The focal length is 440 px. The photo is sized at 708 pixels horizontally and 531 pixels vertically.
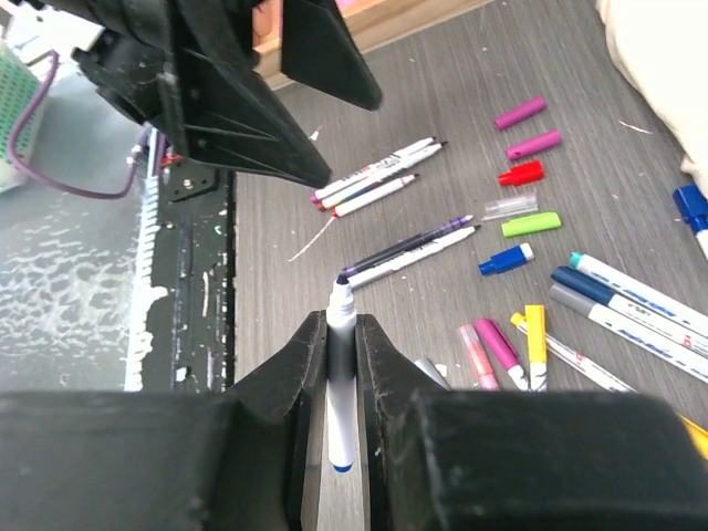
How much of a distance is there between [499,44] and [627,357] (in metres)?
0.30

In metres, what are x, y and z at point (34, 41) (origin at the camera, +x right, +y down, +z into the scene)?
(-0.577, -0.422, 0.793)

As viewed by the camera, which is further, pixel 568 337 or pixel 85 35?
pixel 85 35

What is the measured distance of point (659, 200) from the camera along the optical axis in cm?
31.1

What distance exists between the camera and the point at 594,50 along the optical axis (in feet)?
1.22

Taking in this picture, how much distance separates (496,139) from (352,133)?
5.71 inches

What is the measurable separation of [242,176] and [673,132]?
0.40 metres

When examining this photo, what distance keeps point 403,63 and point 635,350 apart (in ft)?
1.13

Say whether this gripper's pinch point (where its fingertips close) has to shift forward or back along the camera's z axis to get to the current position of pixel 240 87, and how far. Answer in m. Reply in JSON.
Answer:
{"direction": "forward", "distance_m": 0.052}

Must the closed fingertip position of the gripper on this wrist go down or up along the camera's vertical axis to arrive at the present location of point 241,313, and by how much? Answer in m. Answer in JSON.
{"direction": "down", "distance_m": 0.024}

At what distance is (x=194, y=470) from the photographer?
0.03 metres

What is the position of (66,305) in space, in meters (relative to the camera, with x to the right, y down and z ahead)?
(-0.347, 0.044, 0.531)

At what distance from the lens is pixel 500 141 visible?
377 mm

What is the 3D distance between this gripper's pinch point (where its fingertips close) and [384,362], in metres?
0.05

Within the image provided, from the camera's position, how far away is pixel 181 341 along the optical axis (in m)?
0.44

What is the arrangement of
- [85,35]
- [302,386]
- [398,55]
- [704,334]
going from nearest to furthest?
[302,386] < [704,334] < [85,35] < [398,55]

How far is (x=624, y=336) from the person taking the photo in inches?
11.33

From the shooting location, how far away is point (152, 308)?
472 millimetres

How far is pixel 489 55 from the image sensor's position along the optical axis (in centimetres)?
41.2

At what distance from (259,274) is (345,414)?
1.008ft

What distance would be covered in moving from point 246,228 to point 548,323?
30.5cm

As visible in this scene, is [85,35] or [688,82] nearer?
[688,82]

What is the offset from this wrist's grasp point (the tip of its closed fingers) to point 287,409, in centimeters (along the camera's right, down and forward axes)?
(-0.7, 0.3, -8.3)

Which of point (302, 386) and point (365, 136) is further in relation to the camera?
point (365, 136)

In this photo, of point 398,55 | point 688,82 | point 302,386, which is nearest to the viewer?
point 302,386

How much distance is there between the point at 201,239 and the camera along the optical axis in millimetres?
480

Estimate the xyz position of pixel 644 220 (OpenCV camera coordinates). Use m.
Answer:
(0.214, -0.036, 0.311)
